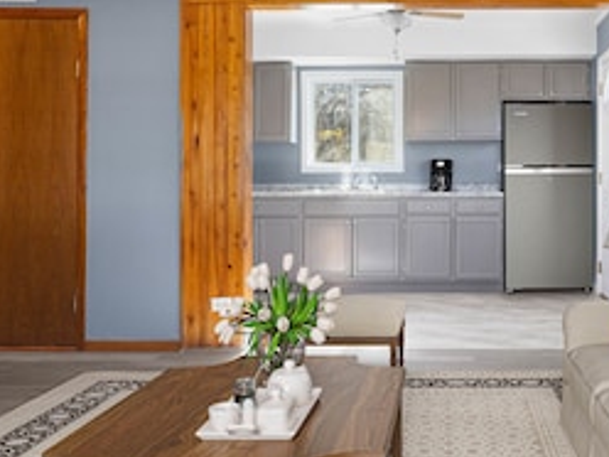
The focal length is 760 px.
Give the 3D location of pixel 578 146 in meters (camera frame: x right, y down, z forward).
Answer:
(2.69, -0.80, 7.03)

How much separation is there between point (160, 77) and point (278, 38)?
107 inches

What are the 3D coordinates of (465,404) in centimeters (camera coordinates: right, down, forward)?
(81, 86, 370)

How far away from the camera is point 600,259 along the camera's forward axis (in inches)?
267

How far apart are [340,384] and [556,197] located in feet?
16.4

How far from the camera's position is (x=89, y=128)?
5.18 m

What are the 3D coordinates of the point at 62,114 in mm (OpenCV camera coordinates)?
(-1512, -752, 5223)

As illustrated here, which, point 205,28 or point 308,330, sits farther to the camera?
point 205,28

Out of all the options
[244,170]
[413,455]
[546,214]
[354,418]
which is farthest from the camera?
[546,214]

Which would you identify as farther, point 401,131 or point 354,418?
point 401,131

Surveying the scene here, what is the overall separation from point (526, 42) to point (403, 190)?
1.90 metres

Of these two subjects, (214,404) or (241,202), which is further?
(241,202)

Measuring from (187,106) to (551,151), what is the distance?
376 cm

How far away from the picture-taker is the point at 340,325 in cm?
389

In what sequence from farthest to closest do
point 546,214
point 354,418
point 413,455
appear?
1. point 546,214
2. point 413,455
3. point 354,418

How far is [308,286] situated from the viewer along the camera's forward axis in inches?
96.1

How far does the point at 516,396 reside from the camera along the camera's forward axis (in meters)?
3.79

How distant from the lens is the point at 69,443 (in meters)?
2.18

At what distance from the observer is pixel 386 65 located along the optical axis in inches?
308

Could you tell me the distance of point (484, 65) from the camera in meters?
7.31

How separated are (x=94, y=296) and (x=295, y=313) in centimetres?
310

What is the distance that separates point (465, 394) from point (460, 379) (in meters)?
0.28

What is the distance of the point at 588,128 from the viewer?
7010 mm
